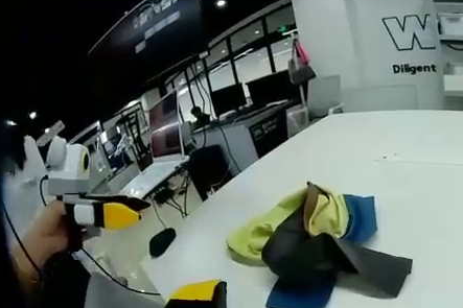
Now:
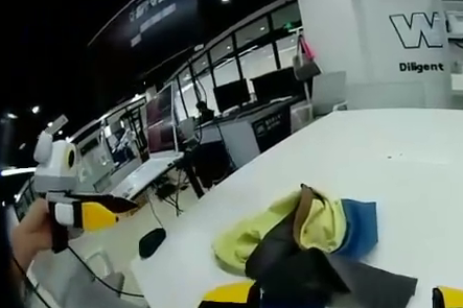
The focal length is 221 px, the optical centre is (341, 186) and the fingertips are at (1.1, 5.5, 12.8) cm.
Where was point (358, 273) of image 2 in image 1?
[362, 255]
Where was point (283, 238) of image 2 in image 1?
[294, 229]
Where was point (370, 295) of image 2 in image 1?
[374, 275]
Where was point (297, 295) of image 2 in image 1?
[307, 278]
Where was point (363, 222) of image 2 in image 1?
[363, 214]
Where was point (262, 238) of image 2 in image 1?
[274, 231]
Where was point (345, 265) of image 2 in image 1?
[351, 249]
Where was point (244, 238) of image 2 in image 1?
[257, 231]
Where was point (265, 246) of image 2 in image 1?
[278, 237]
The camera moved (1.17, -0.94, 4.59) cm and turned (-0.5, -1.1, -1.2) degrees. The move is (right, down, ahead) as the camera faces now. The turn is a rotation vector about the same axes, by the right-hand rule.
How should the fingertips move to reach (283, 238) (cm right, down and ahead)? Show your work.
In image 1: (294, 229)
Lens distortion: small
Corrected for the turn = (294, 229) rotated by (0.5, 1.1, 1.2) degrees = (298, 226)
Parallax in x = 298 - 283 = 15 px
Pixels from centre = 298 - 341 = -43 px
Depth = (focal length · move right - pixels from centre · move ahead) / parallax = (221 · 1.17 - (-43) · 4.59) / 15 = (258.57 - (-197.37)) / 15 = 455.94 / 15 = 30.4 cm
Right of the camera ≈ -8.3 cm
Down from the camera ≈ 7.5 cm
Offset = (right, down, depth) - fingertips = (-8.3, 7.5, 30.4) - (1.1, 5.5, 12.8) = (-9.4, 2.0, 17.6) cm
Is that point where the fingertips would close? no
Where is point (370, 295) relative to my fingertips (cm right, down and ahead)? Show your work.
In image 1: (374, 275)
Lens distortion: too large to triangulate
Estimated depth ≈ 21.9 cm
Right of the camera ≈ 3.2 cm
Down from the camera ≈ 12.0 cm
Offset = (right, down, depth) - fingertips = (3.2, 12.0, 21.9) - (1.1, 5.5, 12.8) = (2.1, 6.5, 9.1) cm
Is that point where the fingertips would close? no
